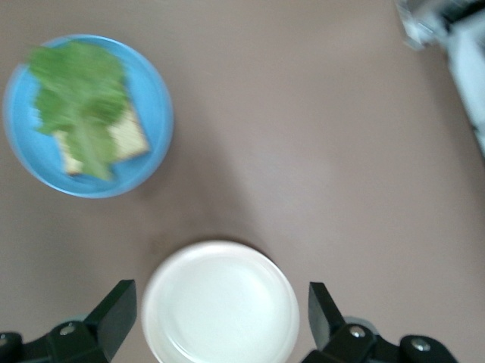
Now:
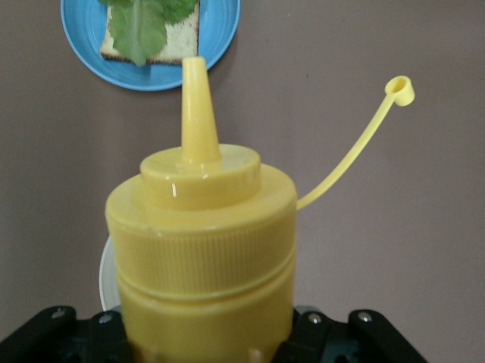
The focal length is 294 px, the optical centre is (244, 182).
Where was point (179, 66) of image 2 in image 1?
[137, 157]
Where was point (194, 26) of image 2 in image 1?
[134, 120]
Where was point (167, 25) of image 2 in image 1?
[112, 129]
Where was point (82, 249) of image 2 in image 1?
hidden
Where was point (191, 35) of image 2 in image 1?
[136, 129]
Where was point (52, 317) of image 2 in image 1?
on the gripper
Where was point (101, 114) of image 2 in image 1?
[93, 220]
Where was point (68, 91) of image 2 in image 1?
[57, 212]
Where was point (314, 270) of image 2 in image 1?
[310, 270]
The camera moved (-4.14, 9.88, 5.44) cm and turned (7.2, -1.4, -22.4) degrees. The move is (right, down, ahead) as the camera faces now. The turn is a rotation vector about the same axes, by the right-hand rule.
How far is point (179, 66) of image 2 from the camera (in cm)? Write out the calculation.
In image 1: (137, 157)
Lens distortion: small
Corrected for the turn = (137, 157) rotated by (-7.2, 1.4, 22.4) degrees = (156, 156)
Parallax in y = 156 - 66 = 90 px
Pixels from centre = 156 - 182 = -26 px
Depth = (focal length × move down - pixels from centre × move ahead) / parallax = (294 × 9.88 - (-26) × 5.44) / 90 = (2904.72 - (-141.44)) / 90 = 3046.16 / 90 = 33.8 cm
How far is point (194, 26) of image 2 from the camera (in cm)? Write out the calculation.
In image 1: (134, 120)
Lens distortion: small
Corrected for the turn = (134, 120) rotated by (-7.2, 1.4, 22.4) degrees = (168, 123)
Parallax in y = 123 - 26 = 97 px
Pixels from centre = 123 - 182 = -59 px
Depth = (focal length × move down - pixels from centre × move ahead) / parallax = (294 × 9.88 - (-59) × 5.44) / 97 = (2904.72 - (-320.96)) / 97 = 3225.68 / 97 = 33.3 cm
